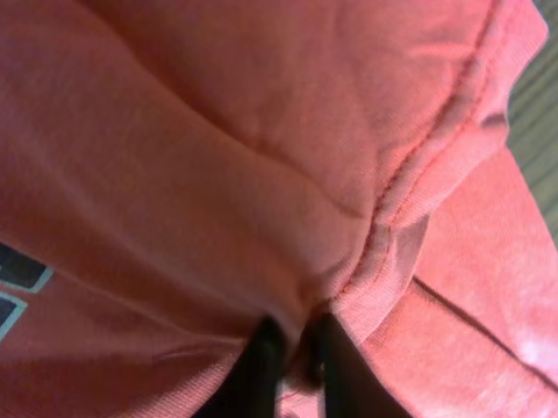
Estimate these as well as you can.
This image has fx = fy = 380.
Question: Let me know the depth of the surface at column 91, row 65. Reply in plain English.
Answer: 0.078m or so.

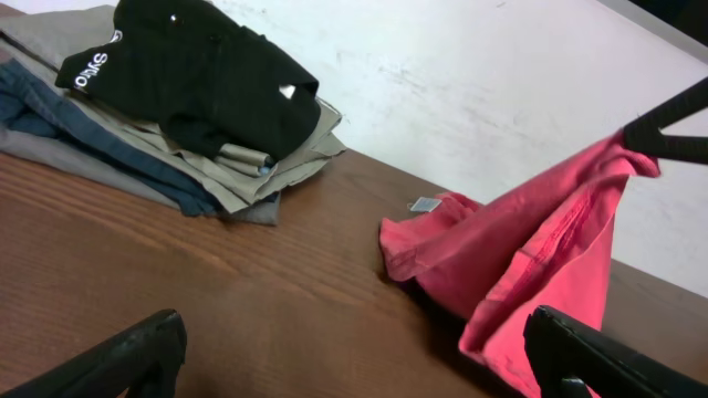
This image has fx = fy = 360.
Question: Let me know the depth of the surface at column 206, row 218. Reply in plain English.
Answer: 0.345m or so.

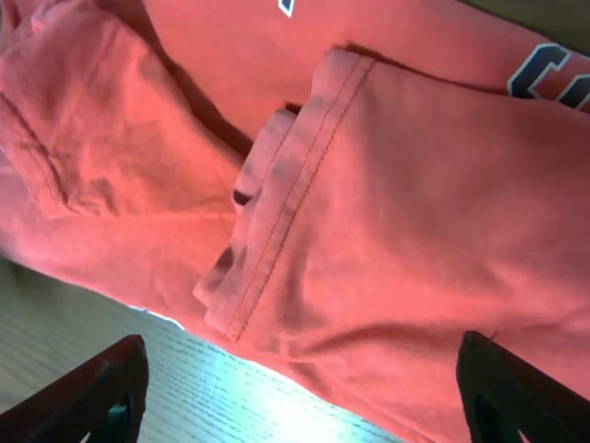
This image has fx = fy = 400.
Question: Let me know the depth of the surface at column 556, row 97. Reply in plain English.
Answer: 0.161m or so.

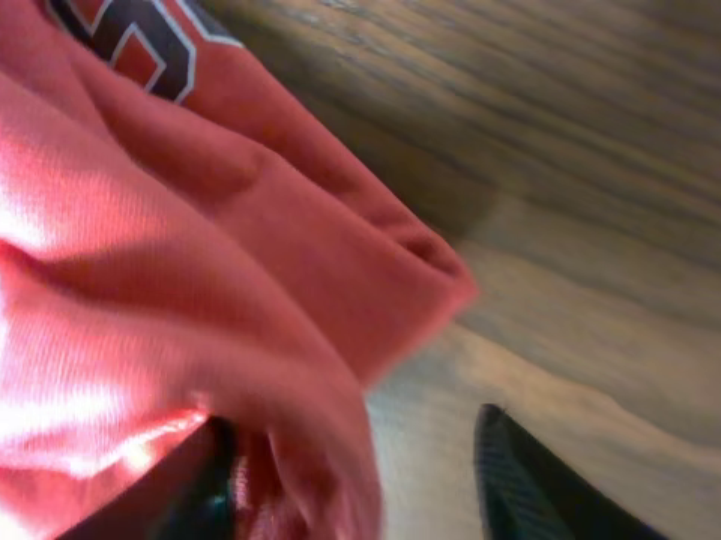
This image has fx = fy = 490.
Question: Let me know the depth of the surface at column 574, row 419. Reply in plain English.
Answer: 0.158m or so.

